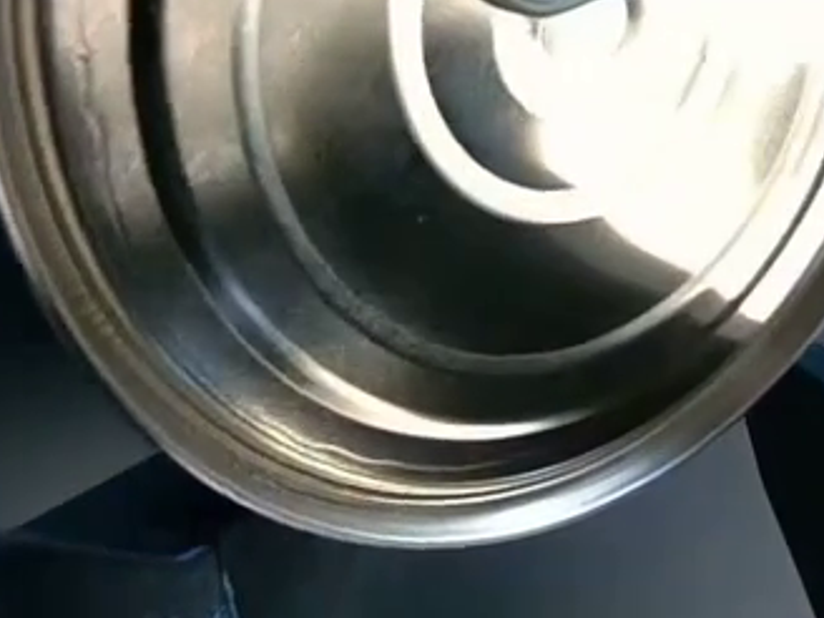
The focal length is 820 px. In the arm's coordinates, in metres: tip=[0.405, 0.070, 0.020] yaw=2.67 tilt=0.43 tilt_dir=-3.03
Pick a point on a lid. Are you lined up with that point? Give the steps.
Lid: at (445, 237)
Where the gripper would land: (581, 374)
Offset right in the picture ≈ -0.023 m
Offset up in the picture ≈ 0.022 m
Picture right, in the arm's axes = (cos(yaw), sin(yaw)) = (cos(2.67), sin(2.67)) = (-0.891, 0.454)
Picture up, in the arm's axes = (-sin(yaw), cos(yaw)) = (-0.454, -0.891)
Move = offset right × picture right + offset up × picture up = -0.023 × (-0.891, 0.454) + 0.022 × (-0.454, -0.891) = (0.011, -0.030) m
Target = tip + move = (0.405, 0.070) + (0.011, -0.030) = (0.416, 0.040) m
Length of the move = √(0.011² + (-0.030)²) = 0.032 m
Lined up (within 0.02 m)? 0.032 ≥ 0.02, so no
